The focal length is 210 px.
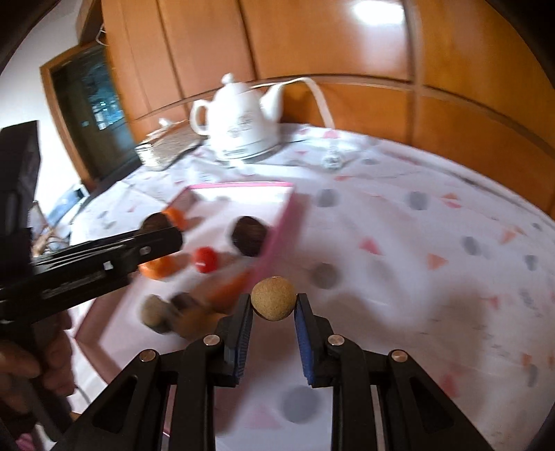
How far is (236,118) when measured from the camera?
1.153 ft

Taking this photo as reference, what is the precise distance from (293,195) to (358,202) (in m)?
0.084

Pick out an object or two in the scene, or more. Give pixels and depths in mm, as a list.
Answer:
- small red fruit [205, 259]: 214 mm
- small tan round fruit [272, 297]: 109 mm
- patterned tablecloth [433, 243]: 205 mm

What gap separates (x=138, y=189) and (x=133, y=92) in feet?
2.938

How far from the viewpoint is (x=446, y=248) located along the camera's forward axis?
0.195 metres

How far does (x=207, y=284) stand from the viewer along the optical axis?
0.703 ft

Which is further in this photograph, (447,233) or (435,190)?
(435,190)

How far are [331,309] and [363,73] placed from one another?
41.8cm

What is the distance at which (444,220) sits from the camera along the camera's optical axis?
22.0cm

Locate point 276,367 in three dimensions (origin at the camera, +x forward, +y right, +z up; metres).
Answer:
(0.147, 0.003, -0.098)

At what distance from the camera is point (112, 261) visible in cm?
7.9

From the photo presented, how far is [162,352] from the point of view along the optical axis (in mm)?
165

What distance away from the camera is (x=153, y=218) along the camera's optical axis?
0.509 feet

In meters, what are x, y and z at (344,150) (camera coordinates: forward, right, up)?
(0.387, 0.146, 0.187)

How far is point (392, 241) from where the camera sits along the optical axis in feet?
0.708

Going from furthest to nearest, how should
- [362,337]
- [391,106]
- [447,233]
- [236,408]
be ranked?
[391,106] → [447,233] → [362,337] → [236,408]

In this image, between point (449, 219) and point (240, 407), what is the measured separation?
1.055 feet

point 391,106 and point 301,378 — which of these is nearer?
point 301,378
